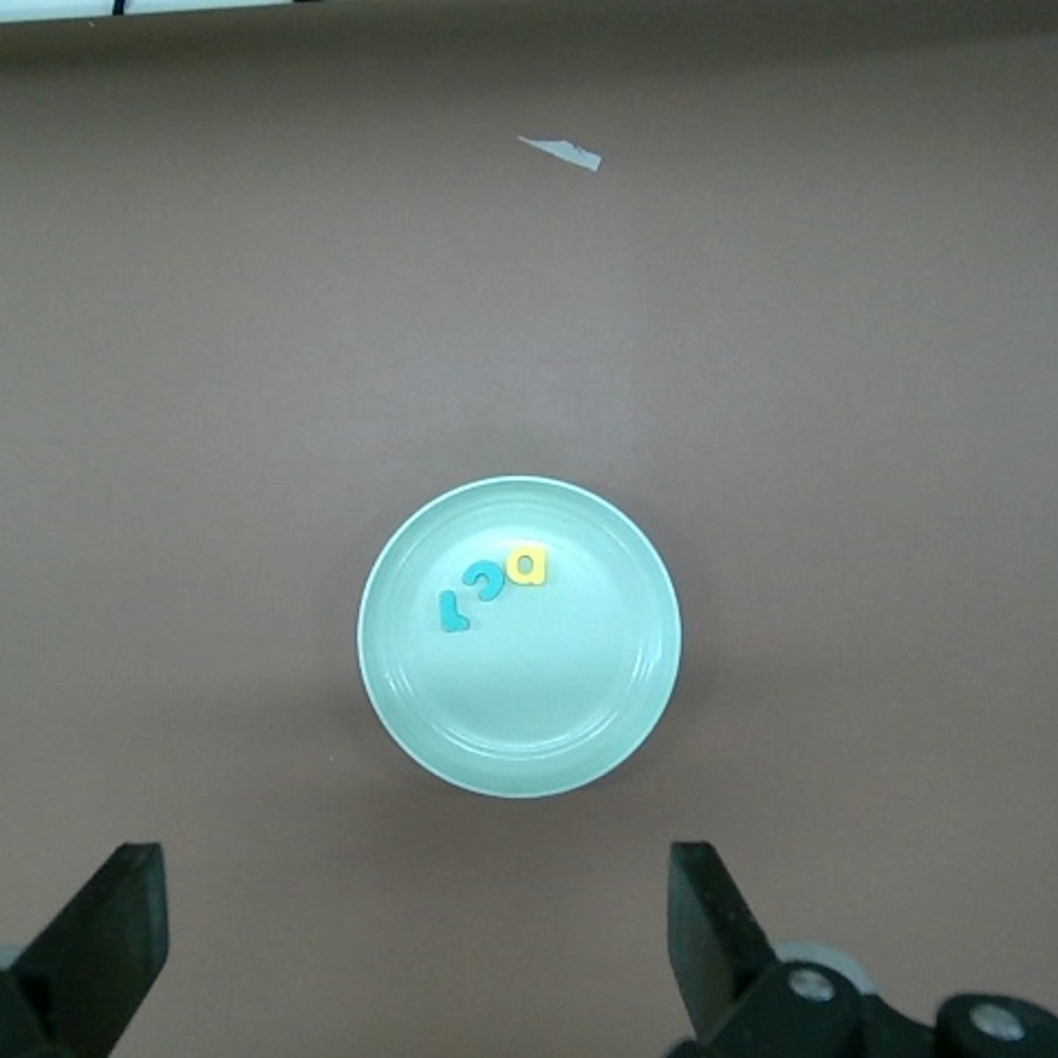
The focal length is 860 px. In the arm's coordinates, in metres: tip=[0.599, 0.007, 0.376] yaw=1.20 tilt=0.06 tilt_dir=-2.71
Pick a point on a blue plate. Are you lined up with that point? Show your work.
Blue plate: pixel (519, 607)
Where the gripper would land: (483, 607)
Offset right in the picture ≈ 0.023 m
Offset up in the picture ≈ -0.001 m
Picture right, in the arm's axes = (cos(yaw), sin(yaw)) = (cos(1.20), sin(1.20)) = (0.362, 0.932)
Picture up, in the arm's axes = (-sin(yaw), cos(yaw)) = (-0.932, 0.362)
Move = offset right · picture right + offset up · picture up = 0.023 · (0.362, 0.932) + (-0.001) · (-0.932, 0.362) = (0.009, 0.021) m
Target = tip + move = (0.599, 0.007) + (0.009, 0.021) = (0.608, 0.028) m
Length of the move = √(0.009² + 0.021²) = 0.023 m
Lined up (within 0.02 m)? 0.023 ≥ 0.02, so no
